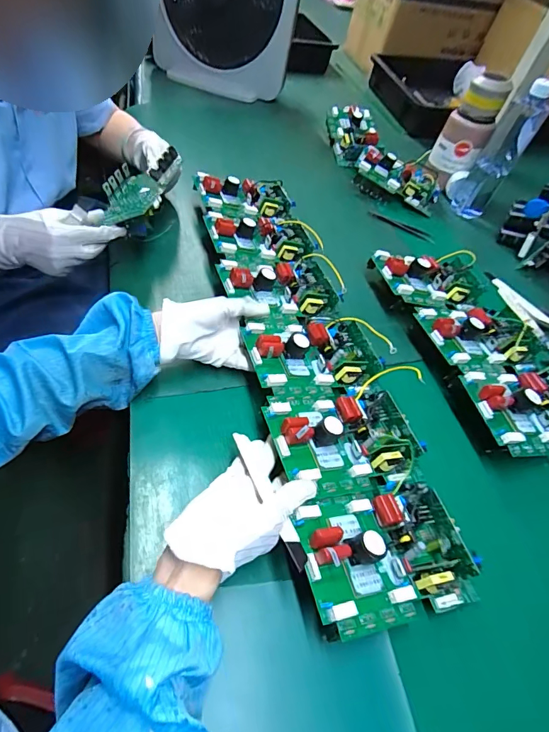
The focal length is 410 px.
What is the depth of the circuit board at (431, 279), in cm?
62.8
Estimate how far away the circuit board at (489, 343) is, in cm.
55.4
